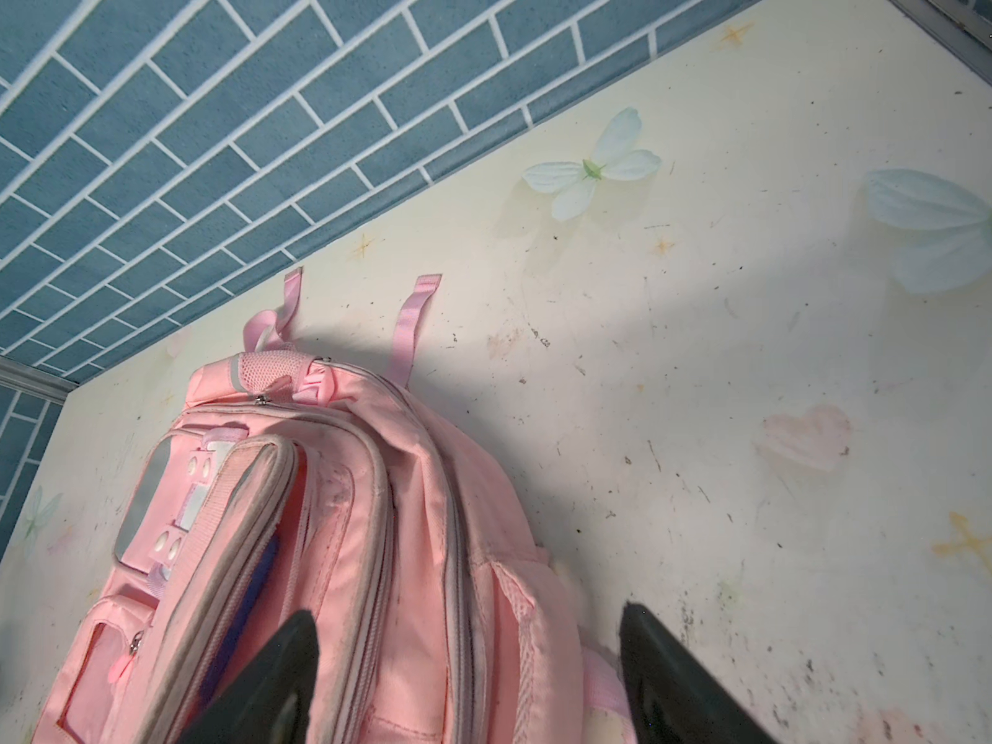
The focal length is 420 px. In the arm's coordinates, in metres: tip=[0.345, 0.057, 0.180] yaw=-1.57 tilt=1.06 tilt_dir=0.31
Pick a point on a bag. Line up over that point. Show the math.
Bag: pixel (317, 497)
Spot straight below the gripper: (609, 637)
Error right in the image ≈ -0.121 m
Error up in the image ≈ 0.061 m
Image right, in the arm's axes = (cos(yaw), sin(yaw)) = (cos(-1.57), sin(-1.57)) = (0.001, -1.000)
Image up, in the arm's axes = (-sin(yaw), cos(yaw)) = (1.000, 0.001)
Move = error right × image right + error up × image up = -0.121 × (0.001, -1.000) + 0.061 × (1.000, 0.001) = (0.061, 0.121) m
New position = tip + move = (0.345, 0.057) + (0.061, 0.121) = (0.406, 0.178) m
Distance to move = √(0.061² + 0.121²) = 0.136 m
Lined up before moving (within 0.02 m)? 0.136 ≥ 0.02, so no
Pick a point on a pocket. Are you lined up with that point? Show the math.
Pocket: pixel (89, 683)
Spot straight below the gripper: (609, 637)
Error right in the image ≈ -0.406 m
Error up in the image ≈ -0.028 m
Image right, in the arm's axes = (cos(yaw), sin(yaw)) = (cos(-1.57), sin(-1.57)) = (0.001, -1.000)
Image up, in the arm's axes = (-sin(yaw), cos(yaw)) = (1.000, 0.001)
Move = error right × image right + error up × image up = -0.406 × (0.001, -1.000) + (-0.028) × (1.000, 0.001) = (-0.028, 0.406) m
New position = tip + move = (0.345, 0.057) + (-0.028, 0.406) = (0.317, 0.463) m
Distance to move = √((-0.028)² + 0.406²) = 0.407 m
Lined up (within 0.02 m)? 0.407 ≥ 0.02, so no
